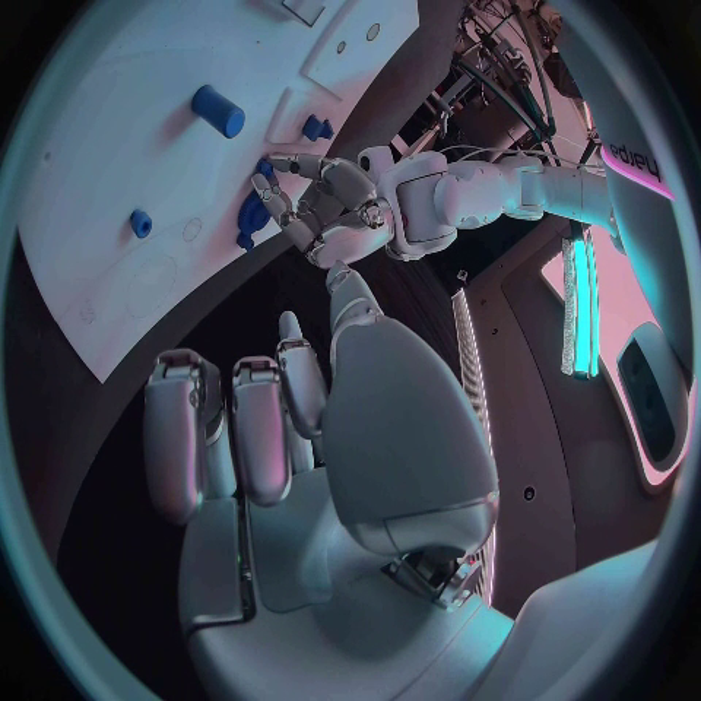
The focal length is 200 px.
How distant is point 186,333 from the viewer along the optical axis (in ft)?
0.876

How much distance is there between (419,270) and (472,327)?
1.014 metres

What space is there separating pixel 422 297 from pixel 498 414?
1237 millimetres

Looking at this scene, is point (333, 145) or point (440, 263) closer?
point (333, 145)

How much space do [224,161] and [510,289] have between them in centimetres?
309.2

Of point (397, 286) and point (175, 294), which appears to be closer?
point (175, 294)

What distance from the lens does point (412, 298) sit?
1.764 meters

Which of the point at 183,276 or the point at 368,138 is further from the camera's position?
the point at 368,138

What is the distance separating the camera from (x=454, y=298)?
9.781 feet

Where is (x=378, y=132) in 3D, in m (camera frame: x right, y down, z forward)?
(0.088, -0.455, 0.388)

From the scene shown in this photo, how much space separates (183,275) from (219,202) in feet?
0.267

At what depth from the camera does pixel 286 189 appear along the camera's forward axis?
0.269 metres

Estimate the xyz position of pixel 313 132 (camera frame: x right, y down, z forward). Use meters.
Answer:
(-0.038, -0.208, 0.177)

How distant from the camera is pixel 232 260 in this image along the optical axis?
270 millimetres

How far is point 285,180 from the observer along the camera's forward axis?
24.6cm

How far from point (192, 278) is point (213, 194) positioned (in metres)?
0.097

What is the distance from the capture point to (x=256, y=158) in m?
0.163

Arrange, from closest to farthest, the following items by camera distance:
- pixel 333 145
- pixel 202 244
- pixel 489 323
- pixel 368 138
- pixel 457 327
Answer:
pixel 202 244, pixel 333 145, pixel 368 138, pixel 489 323, pixel 457 327

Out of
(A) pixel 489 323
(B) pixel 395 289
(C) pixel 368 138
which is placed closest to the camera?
(C) pixel 368 138

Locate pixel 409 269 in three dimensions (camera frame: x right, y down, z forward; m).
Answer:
(0.673, -0.673, 1.932)

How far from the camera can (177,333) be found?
0.240 meters

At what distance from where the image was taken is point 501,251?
2.491 m

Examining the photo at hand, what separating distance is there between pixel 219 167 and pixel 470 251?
3.446 m
